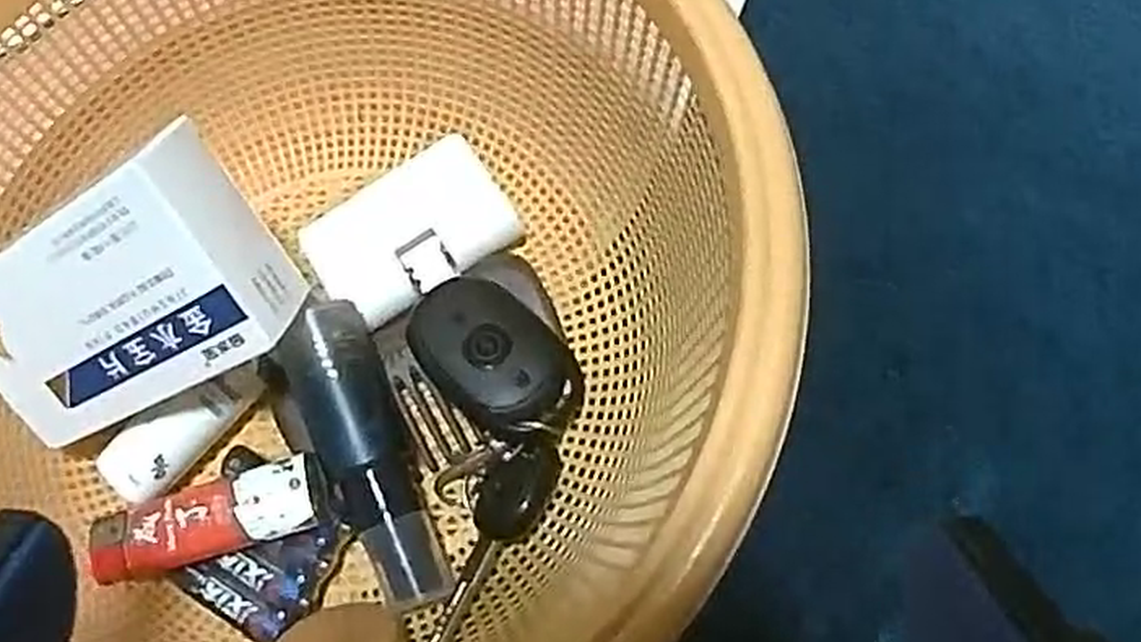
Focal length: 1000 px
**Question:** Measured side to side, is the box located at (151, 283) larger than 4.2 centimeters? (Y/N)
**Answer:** Y.

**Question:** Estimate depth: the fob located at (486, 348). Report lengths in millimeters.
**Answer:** 291

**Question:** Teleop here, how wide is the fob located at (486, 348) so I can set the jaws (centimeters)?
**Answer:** 3.5

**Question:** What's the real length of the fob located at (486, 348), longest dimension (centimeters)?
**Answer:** 5.8

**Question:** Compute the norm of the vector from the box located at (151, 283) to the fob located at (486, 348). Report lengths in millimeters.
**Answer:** 97

